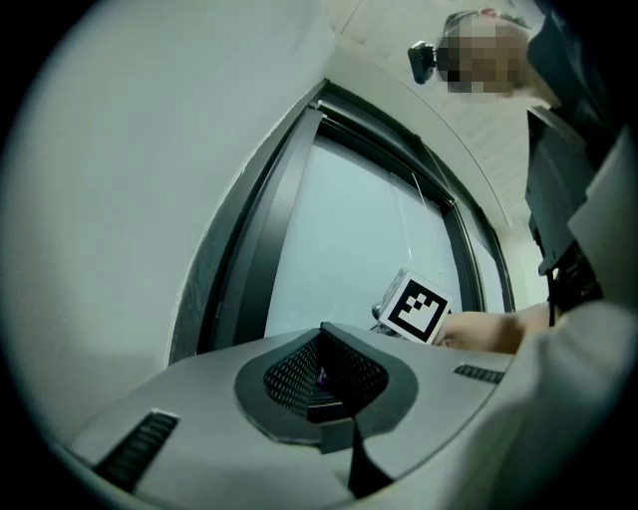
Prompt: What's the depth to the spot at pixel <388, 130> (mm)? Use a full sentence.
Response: In camera coordinates, the spot at pixel <388, 130> has a depth of 951 mm.

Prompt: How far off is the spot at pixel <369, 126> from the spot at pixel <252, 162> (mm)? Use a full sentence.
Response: A straight line from the spot at pixel <252, 162> to the spot at pixel <369, 126> would be 507 mm long.

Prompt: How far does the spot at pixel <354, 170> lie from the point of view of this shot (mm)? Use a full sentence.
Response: Relative to the camera, the spot at pixel <354, 170> sits at a depth of 477 mm.

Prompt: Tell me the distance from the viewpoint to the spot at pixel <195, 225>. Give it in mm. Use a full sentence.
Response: The spot at pixel <195, 225> appears at a camera distance of 140 mm.

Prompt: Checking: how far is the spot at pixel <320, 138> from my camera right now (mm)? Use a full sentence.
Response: The camera sees the spot at pixel <320, 138> at a depth of 471 mm.

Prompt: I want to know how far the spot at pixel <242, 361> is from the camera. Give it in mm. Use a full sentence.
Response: The spot at pixel <242, 361> is at a depth of 61 mm.

